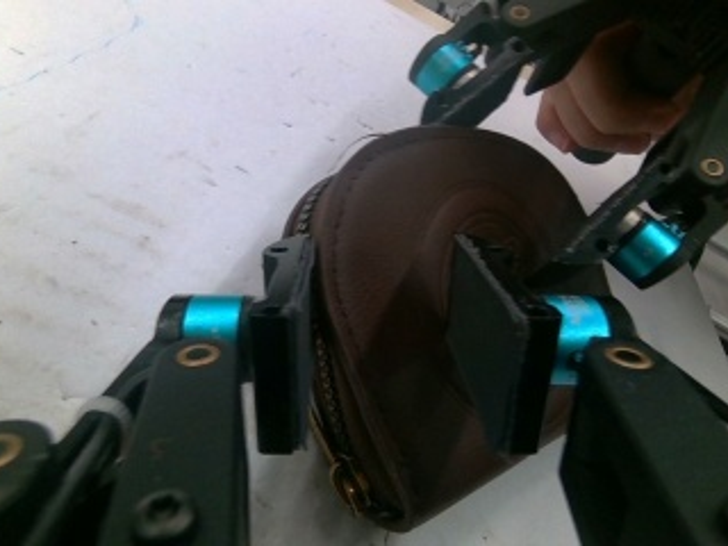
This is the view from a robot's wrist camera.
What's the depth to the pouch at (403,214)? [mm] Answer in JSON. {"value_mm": 105}
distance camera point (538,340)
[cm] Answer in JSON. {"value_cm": 7.4}
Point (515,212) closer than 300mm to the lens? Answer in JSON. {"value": true}
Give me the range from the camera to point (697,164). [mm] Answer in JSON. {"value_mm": 127}
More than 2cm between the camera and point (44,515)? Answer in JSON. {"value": true}
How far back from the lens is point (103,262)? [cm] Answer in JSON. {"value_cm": 12.5}
